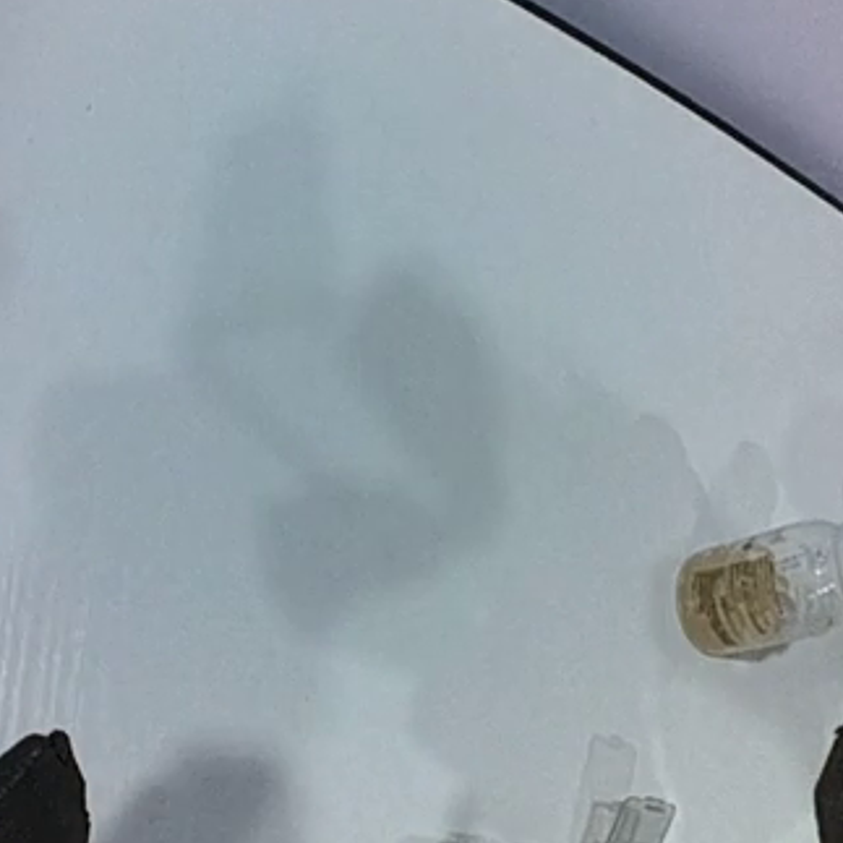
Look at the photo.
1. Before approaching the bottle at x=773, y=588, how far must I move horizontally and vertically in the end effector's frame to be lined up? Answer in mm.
right: 141; down: 150
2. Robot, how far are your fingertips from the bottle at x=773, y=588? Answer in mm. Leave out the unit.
288
